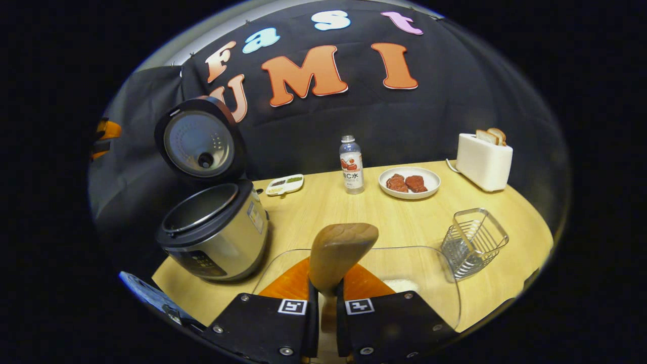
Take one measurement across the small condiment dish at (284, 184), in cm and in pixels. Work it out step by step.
Real span ≈ 16.8 cm
Opposite edges: (265, 189), (303, 181)
Span in pixels = √((303 − 265)² + (189 − 181)²) = 39 px
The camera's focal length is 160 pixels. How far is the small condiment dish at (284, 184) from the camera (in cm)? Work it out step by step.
Distance = focal length × real span ÷ span in pixels = 160 × 16.8 ÷ 39 = 68.9 cm
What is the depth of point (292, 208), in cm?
50.0
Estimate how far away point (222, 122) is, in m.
0.255
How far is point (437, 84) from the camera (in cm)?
46.0
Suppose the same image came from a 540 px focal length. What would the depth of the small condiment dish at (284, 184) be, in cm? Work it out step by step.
Distance = focal length × real span ÷ span in pixels = 540 × 16.8 ÷ 39 = 232.6 cm
